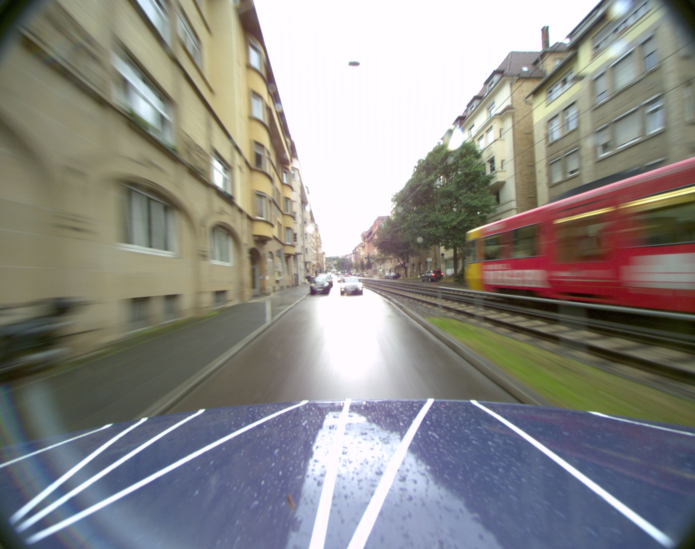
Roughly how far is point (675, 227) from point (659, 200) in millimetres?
638

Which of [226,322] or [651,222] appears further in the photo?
[226,322]

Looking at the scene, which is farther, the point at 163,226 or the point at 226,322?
the point at 226,322

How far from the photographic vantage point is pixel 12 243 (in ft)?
12.1

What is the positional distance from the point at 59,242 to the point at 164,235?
3.55 metres

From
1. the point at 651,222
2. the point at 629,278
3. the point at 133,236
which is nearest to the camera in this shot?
the point at 651,222

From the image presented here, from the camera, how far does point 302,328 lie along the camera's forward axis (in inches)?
310

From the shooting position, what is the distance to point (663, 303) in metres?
5.05

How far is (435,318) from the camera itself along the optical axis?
8.26 m

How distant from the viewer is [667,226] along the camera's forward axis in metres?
4.93

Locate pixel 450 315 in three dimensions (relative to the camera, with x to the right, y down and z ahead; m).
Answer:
(3.70, 1.39, 8.91)

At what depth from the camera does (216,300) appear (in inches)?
411

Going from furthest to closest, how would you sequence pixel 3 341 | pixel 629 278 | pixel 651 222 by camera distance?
pixel 629 278
pixel 651 222
pixel 3 341

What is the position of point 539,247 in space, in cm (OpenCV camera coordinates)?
(649, -101, 830)

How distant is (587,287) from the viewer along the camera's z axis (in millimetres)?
6522

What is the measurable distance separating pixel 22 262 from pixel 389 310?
31.4ft

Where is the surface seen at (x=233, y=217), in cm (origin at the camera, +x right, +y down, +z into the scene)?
(-573, -295, 1209)

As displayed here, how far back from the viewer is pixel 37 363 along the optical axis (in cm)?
364

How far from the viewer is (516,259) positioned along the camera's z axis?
29.5ft

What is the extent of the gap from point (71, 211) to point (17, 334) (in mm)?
2263

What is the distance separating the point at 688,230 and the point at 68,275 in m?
11.7

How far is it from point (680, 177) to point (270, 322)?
10573mm

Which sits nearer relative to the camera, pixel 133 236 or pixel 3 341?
pixel 3 341
